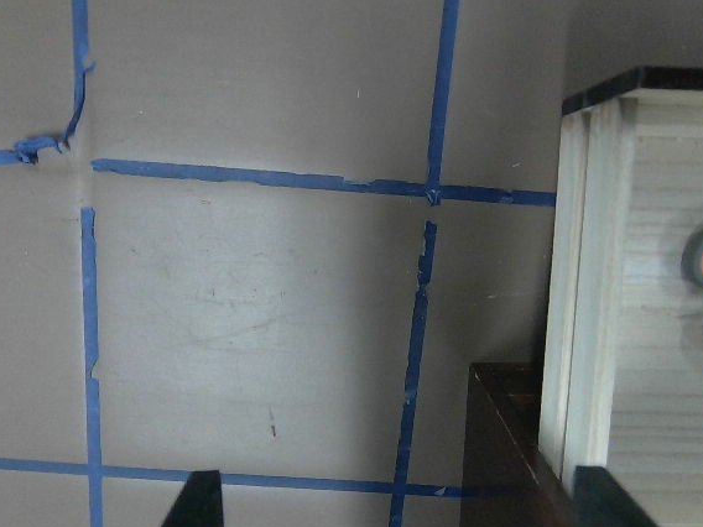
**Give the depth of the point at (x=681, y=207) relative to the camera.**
11.6 in

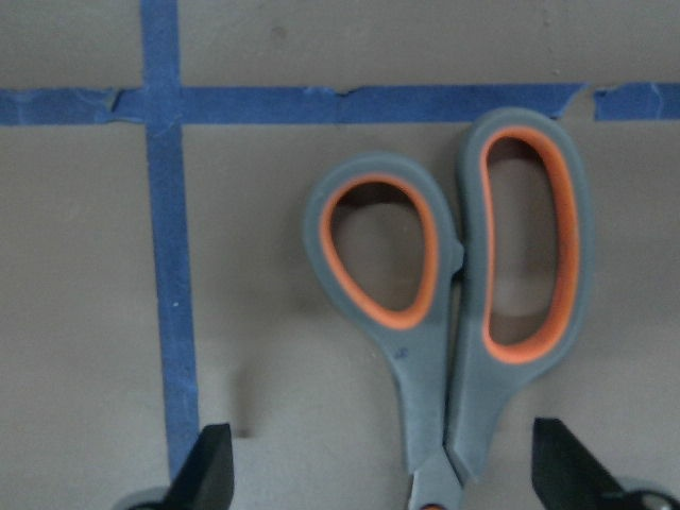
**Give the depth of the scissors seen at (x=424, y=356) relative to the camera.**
5.6 in

